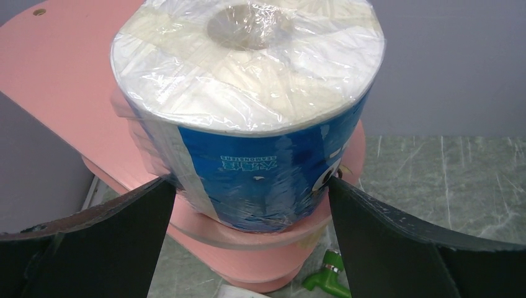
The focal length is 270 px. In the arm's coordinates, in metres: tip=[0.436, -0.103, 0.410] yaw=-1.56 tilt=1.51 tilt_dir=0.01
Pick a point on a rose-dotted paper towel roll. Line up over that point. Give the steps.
Rose-dotted paper towel roll: pixel (245, 74)
Where the gripper would land: (251, 182)
Offset right in the image ~ -0.001 m
Offset up in the image ~ -0.002 m
Image right, in the arm's axes = (cos(yaw), sin(yaw)) = (cos(-1.56), sin(-1.56)) = (0.011, -1.000)
Image up, in the arm's axes = (-sin(yaw), cos(yaw)) = (1.000, 0.011)
Move = offset right * image right + offset up * image up = -0.001 * (0.011, -1.000) + (-0.002) * (1.000, 0.011) = (-0.002, 0.001) m
New position = tip + move = (0.436, -0.103) + (-0.002, 0.001) = (0.434, -0.102) m
Length of the move = sqrt((-0.002)**2 + 0.001**2) = 0.002 m
Already lined up (within 0.02 m)? 0.002 < 0.02, so yes
